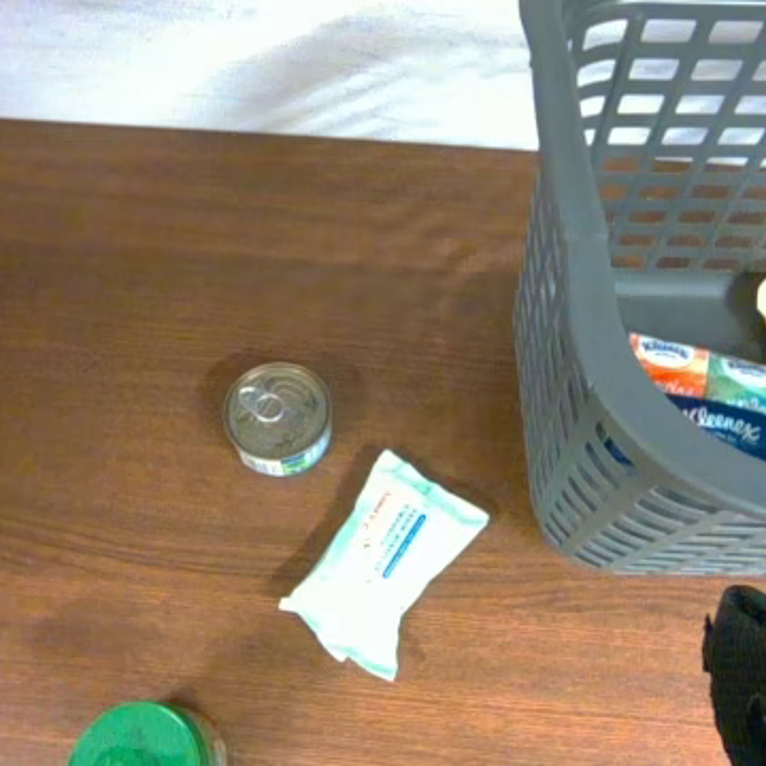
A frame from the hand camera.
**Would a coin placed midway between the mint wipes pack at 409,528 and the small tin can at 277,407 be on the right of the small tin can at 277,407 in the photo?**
Yes.

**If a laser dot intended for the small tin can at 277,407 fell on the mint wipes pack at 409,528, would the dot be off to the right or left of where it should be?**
Right.

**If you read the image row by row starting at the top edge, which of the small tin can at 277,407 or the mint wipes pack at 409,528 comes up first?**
The small tin can.

